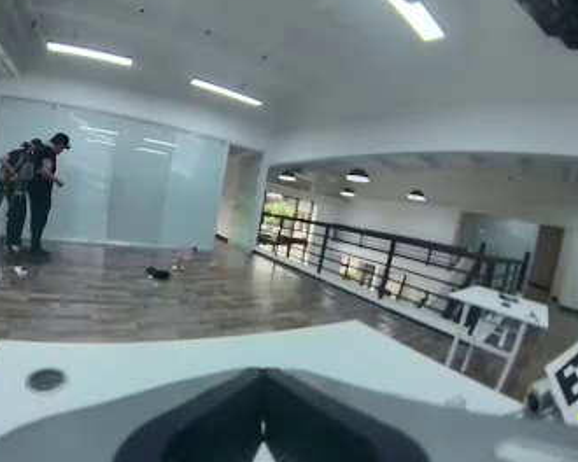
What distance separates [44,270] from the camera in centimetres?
215.2

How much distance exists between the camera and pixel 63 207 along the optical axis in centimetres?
333.6

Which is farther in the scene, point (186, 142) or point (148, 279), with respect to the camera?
point (186, 142)

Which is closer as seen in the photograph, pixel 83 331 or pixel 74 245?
pixel 83 331

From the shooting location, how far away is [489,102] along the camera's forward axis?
8.090ft

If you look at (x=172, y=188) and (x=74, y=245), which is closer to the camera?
(x=74, y=245)

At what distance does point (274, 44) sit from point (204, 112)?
1781 mm

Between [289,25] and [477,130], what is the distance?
8.576 feet

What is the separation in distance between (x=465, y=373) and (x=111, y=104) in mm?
5649

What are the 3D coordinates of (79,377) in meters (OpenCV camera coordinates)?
(-0.294, 0.208, 0.278)

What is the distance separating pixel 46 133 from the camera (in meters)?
3.019

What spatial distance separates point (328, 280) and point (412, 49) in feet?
11.496

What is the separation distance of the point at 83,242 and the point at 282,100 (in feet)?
15.218

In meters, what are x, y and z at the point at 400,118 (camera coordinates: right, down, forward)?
(1.495, -1.508, 3.350)

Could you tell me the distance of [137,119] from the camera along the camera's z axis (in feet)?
12.687

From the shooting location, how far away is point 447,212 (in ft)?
14.539

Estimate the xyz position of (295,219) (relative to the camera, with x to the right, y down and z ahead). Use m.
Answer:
(0.118, -0.217, 4.996)

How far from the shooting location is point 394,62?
338.6 cm

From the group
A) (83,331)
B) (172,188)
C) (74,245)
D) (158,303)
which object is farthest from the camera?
(172,188)

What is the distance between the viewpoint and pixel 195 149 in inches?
179.20

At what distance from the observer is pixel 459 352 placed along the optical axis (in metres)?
2.234

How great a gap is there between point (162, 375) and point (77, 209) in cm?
447.5

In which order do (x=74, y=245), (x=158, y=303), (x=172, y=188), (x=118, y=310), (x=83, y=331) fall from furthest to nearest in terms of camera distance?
1. (x=172, y=188)
2. (x=74, y=245)
3. (x=158, y=303)
4. (x=118, y=310)
5. (x=83, y=331)
